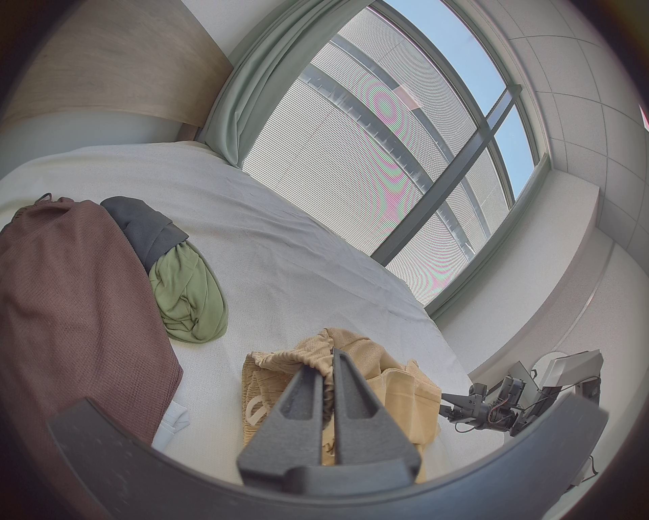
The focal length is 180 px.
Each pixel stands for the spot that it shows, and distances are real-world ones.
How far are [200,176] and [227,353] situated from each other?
0.57 metres

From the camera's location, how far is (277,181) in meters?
1.07

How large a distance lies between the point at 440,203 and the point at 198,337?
64.38 inches

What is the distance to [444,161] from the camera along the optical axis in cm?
120.0

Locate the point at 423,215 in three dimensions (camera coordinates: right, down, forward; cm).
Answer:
(80.6, -36.2, 128.4)

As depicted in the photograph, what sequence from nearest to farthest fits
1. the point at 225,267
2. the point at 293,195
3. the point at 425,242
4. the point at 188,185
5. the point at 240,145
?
the point at 225,267, the point at 188,185, the point at 240,145, the point at 293,195, the point at 425,242

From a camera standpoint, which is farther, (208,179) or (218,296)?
(208,179)

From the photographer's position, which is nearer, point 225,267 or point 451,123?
point 225,267

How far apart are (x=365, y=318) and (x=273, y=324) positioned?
315 millimetres

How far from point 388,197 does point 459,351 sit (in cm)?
172.4

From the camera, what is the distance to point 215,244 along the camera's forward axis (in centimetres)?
31.8

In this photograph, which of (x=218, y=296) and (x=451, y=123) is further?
(x=451, y=123)

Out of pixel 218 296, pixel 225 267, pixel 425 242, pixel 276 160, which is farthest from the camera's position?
pixel 425 242

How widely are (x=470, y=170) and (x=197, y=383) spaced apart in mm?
1981

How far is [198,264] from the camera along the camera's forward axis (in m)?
0.22

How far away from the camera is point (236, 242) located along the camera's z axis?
371 mm

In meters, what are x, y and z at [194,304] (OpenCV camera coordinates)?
(-0.158, 0.054, 0.179)

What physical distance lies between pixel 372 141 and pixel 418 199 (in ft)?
2.12

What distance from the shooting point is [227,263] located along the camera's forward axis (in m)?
0.31

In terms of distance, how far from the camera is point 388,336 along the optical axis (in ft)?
1.68

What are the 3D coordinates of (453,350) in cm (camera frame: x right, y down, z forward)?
(138.8, 97.0, 148.1)

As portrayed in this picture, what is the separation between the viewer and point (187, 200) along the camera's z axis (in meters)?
0.34

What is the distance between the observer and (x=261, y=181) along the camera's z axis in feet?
3.43
